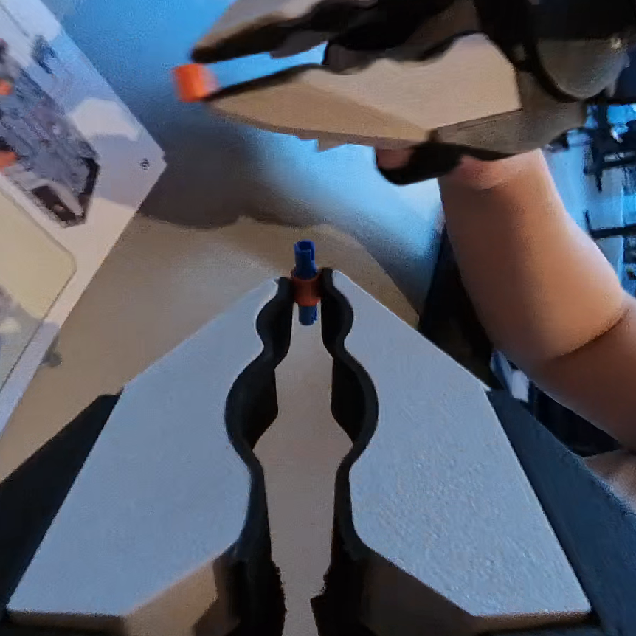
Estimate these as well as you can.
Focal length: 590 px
Estimate how far the surface at <331, 467> lies from the orange collar at pixel <308, 294> in the physical scene. I need it in cm. -> About 18.6 cm
Estimate how far the surface at <2, 528> lies from the surface at <595, 281> in the physical scene. I need it in cm. -> About 41.6 cm
Estimate how far the surface at <398, 537> lies from the surface at <182, 136> in the physical scene. I need it in cm. -> About 19.8 cm
Estimate how far the surface at <257, 181> lies from the surface at <234, 140> in the physical scene. I need it in cm. -> About 2.0 cm
